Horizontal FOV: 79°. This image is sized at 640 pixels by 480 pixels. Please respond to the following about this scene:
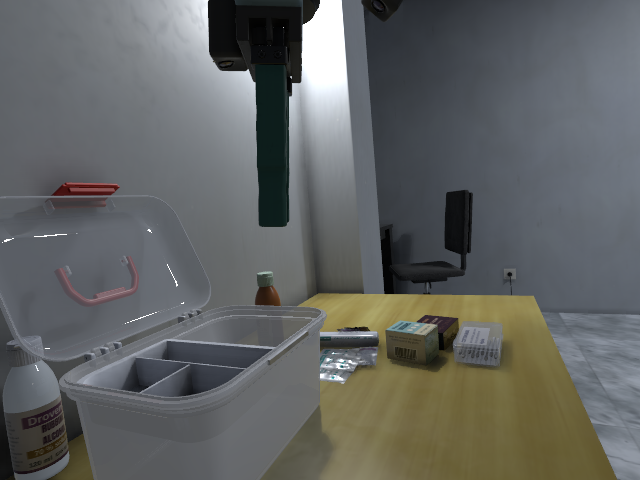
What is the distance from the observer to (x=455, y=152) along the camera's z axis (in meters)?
3.068

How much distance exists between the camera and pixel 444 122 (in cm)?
307.6

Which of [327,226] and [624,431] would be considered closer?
[327,226]

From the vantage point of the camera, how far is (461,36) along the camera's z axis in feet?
9.710

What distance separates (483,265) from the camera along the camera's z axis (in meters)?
3.079

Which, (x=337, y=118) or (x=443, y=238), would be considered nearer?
(x=337, y=118)

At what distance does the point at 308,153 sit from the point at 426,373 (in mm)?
649

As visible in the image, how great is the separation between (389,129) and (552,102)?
1190mm

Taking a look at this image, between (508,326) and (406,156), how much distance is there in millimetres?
2749

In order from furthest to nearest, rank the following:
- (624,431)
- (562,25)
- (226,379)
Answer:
(562,25) > (624,431) > (226,379)

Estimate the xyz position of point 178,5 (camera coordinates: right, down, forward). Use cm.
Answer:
(-21.9, -36.2, 59.5)

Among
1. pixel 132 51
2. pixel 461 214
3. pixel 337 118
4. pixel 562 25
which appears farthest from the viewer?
pixel 562 25

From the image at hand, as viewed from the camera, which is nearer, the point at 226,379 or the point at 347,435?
the point at 226,379

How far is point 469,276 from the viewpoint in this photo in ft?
10.270

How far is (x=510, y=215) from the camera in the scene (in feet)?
9.721

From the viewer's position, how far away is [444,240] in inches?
114.85

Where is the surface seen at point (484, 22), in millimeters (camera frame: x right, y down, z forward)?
(1233, -1631, 2888)

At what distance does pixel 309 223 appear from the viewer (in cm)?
99.6

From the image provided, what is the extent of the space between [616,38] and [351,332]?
10.357ft

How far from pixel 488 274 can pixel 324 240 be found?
248.4 centimetres

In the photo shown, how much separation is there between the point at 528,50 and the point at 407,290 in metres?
2.040

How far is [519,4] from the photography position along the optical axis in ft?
9.148

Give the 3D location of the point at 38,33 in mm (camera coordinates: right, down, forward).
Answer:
(-295, -217, 404)
